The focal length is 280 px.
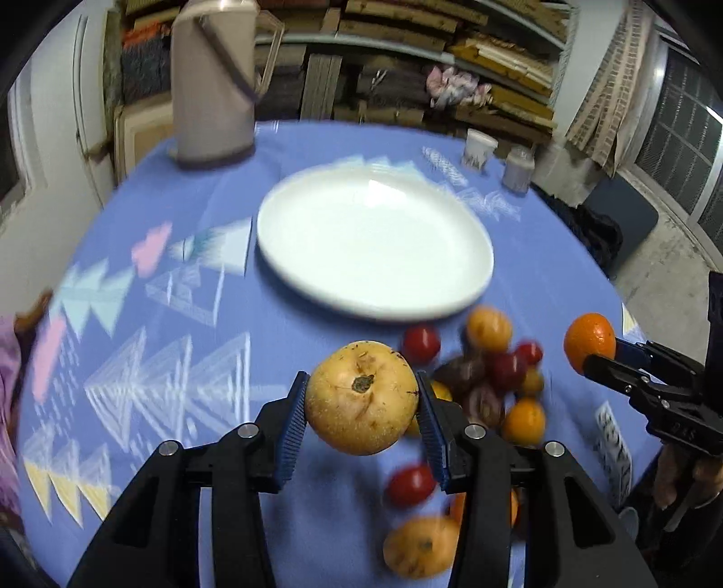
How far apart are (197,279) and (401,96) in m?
1.418

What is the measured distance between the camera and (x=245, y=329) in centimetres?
21.8

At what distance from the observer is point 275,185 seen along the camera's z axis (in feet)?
1.210

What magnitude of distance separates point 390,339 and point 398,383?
0.445 feet

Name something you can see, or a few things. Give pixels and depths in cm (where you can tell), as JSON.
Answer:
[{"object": "yellow pear", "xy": [362, 397], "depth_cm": 9.5}, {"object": "beige thermos jug", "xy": [212, 86]}, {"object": "paper cup", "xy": [481, 147], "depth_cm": 48.7}, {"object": "can", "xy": [519, 169], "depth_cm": 46.2}, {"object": "mandarin", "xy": [590, 342], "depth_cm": 14.3}, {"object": "white oval plate", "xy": [376, 244], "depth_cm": 30.1}]

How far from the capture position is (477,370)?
19.0 centimetres

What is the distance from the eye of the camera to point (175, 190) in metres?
0.341

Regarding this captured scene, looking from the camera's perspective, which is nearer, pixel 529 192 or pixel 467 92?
pixel 529 192

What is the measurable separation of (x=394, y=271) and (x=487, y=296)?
0.110 m

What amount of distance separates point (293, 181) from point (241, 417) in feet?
0.891

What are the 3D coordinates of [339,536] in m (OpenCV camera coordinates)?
(-0.015, 0.145, 0.132)

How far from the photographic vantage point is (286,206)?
0.971 ft

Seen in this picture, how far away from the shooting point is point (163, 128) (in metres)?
0.873

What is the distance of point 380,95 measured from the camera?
110.5 centimetres

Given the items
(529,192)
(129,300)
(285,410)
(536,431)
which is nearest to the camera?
(285,410)

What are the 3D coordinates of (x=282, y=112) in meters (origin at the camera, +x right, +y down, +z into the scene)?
(-0.407, -0.993, 1.114)

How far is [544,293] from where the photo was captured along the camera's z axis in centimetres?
31.1

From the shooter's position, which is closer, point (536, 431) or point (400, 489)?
point (400, 489)
